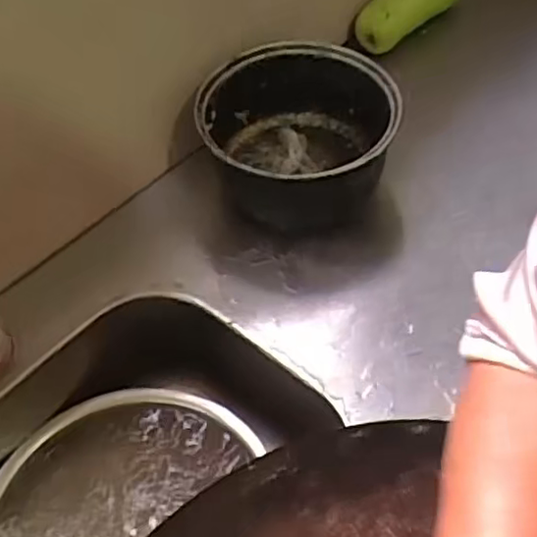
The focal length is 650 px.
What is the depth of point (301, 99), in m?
0.651
